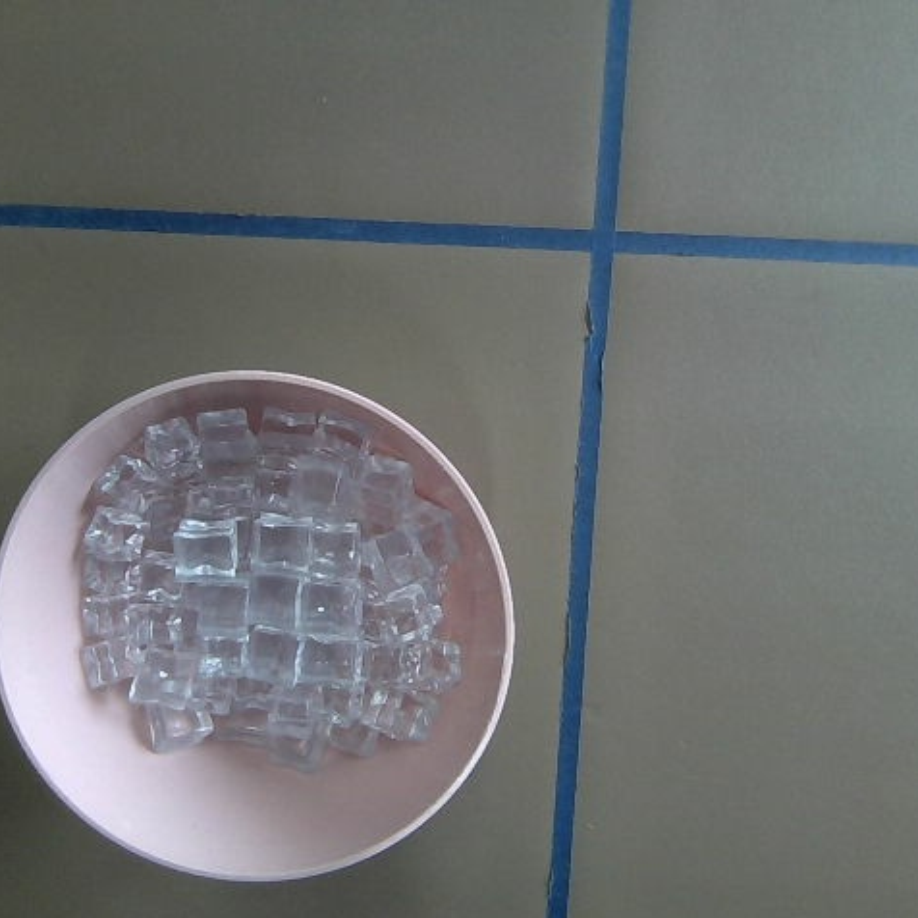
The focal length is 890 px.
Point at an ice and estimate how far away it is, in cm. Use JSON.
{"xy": [170, 442], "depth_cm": 37.5}
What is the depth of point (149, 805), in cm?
38.0
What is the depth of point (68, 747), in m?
0.369
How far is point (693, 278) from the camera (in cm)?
42.6
